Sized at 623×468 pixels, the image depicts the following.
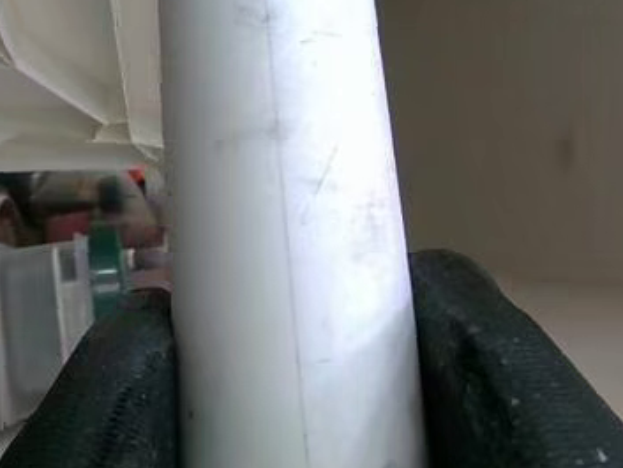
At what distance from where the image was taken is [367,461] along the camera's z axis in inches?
2.85

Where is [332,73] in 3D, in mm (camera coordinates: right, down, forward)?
(2, -18, 79)

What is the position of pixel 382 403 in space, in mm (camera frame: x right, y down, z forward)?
(7, 17, 74)

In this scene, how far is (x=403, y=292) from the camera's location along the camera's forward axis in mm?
80

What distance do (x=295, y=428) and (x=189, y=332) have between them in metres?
0.015

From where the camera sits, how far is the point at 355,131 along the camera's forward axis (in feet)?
0.261

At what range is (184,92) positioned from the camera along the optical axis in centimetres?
8.2

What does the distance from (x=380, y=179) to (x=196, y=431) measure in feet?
0.112

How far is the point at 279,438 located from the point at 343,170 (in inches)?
1.13

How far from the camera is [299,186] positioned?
0.077 m

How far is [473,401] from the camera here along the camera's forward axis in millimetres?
68

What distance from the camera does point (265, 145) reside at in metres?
0.077

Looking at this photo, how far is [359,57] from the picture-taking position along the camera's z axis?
0.082 meters

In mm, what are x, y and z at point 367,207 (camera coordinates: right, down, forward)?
(6, -3, 79)

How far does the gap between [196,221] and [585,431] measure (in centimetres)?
4.3

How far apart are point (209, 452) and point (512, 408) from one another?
30 millimetres

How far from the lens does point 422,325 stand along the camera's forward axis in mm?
79
